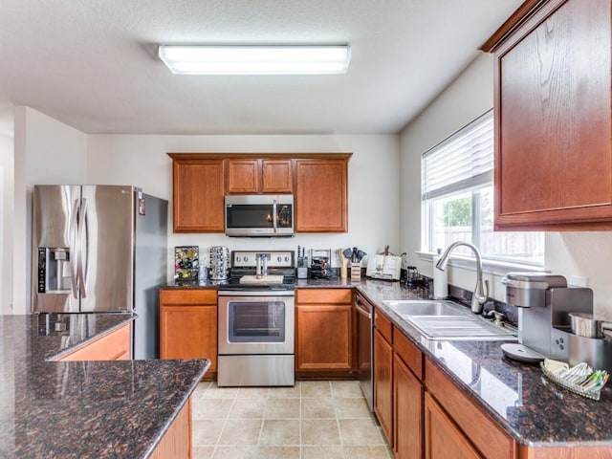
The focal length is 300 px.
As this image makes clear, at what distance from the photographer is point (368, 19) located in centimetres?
157

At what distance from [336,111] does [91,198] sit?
2.24 metres

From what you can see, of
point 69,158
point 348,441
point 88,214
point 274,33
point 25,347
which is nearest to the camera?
point 25,347

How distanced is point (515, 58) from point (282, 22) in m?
1.10

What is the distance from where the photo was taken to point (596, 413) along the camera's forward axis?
2.69 feet

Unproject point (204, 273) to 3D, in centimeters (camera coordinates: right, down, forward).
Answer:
(-111, 47, 331)

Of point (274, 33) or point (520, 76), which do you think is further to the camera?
point (274, 33)

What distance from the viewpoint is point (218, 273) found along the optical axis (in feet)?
10.7

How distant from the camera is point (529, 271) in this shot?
1500 millimetres

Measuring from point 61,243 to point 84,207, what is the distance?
1.16 feet

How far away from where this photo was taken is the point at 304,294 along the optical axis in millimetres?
2857

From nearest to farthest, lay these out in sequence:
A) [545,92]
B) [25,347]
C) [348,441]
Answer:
[545,92] → [25,347] → [348,441]

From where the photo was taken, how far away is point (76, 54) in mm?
1873

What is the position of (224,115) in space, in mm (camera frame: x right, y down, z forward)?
(-769, -1074, 2859)

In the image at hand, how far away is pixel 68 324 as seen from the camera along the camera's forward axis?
5.16 feet

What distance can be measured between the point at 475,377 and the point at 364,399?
1.75 meters

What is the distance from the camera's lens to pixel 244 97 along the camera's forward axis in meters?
2.46

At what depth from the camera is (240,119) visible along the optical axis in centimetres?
296

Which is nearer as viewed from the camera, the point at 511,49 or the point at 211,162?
the point at 511,49

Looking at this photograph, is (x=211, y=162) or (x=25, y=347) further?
(x=211, y=162)

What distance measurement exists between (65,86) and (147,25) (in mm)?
1203

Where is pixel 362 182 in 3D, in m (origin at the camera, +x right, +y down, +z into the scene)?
(0.66, -0.55, 3.51)

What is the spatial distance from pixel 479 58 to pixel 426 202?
1.27 metres
